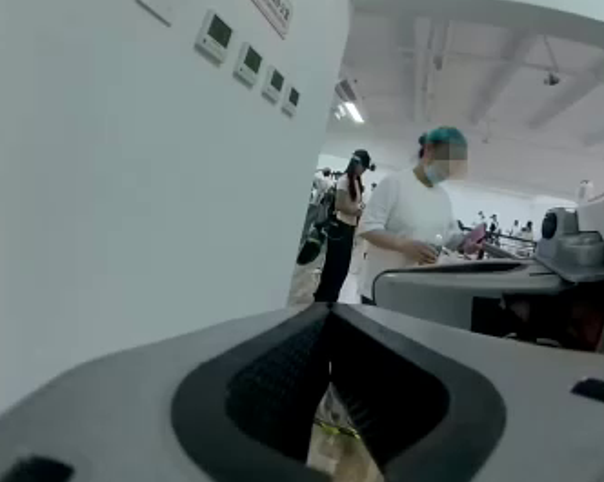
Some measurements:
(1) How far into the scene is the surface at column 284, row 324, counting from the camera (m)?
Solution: Roughly 0.100 meters from the viewpoint.
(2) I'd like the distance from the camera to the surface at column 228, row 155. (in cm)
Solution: 65.4 centimeters from the camera.
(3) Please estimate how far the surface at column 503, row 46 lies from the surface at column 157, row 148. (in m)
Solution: It comes to 3.690 meters.
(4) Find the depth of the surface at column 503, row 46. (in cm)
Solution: Maybe 215.1 centimeters.
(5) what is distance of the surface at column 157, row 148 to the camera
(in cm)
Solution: Around 46.4 centimeters.
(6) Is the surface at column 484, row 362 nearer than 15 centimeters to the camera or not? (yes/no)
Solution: Yes.
